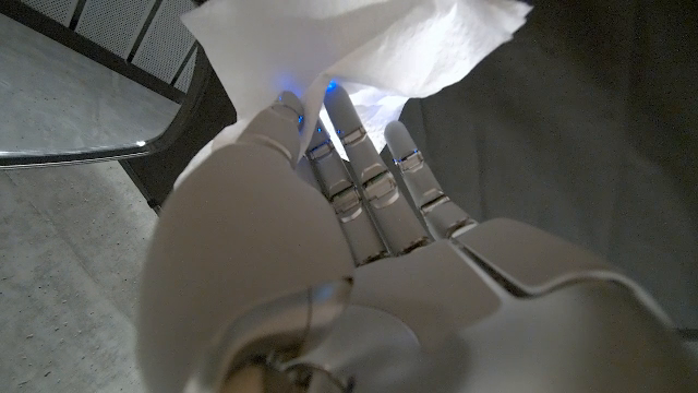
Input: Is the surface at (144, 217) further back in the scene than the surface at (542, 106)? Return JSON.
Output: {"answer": true}
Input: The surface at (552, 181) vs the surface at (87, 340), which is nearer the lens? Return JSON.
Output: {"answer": "surface at (552, 181)"}
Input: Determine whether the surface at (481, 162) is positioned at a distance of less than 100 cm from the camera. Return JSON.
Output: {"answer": true}
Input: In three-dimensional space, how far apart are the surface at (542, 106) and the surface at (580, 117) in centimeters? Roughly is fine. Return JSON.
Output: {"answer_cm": 6}
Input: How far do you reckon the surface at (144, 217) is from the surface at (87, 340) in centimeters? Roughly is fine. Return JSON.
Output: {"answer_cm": 28}
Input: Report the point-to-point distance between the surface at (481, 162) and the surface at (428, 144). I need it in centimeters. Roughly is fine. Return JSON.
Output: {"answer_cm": 11}
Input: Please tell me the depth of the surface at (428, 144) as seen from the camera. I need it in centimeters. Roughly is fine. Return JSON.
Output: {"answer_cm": 49}
